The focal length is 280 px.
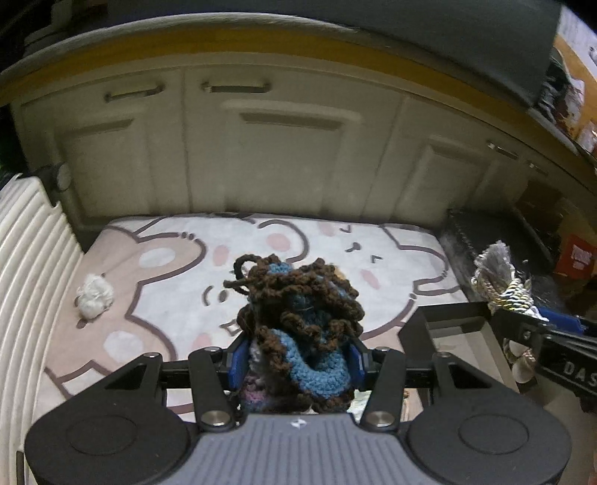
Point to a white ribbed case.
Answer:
(26,269)

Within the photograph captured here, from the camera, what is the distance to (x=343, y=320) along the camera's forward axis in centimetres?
12.3

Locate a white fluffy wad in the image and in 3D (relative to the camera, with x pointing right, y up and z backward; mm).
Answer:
(94, 291), at (-295, -29, -326)

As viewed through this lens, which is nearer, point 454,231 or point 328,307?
point 328,307

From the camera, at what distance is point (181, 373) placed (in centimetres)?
9.0

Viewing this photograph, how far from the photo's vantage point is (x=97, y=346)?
1.024 feet

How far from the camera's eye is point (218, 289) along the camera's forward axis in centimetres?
40.9

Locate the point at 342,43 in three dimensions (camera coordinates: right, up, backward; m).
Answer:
(0.060, 0.306, -0.275)

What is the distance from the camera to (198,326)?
0.36 meters

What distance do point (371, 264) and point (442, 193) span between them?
246 mm

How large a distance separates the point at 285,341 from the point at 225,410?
0.164 ft

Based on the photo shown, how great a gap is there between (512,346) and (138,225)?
0.57 m

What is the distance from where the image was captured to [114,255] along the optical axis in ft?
1.39

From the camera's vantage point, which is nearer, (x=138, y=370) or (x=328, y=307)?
(x=138, y=370)

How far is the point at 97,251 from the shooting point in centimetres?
42.5

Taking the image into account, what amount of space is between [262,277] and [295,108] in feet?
1.19

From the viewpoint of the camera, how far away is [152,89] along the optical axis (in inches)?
12.42

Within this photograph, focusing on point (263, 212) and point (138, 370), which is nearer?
point (138, 370)

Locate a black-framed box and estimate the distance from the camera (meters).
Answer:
[448,321], 0.409 meters

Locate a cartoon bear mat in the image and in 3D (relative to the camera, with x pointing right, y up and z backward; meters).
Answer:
(168, 284), at (-0.201, -0.020, -0.402)

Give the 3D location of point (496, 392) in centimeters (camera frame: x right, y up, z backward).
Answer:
(5.8, -3.5, -5.9)
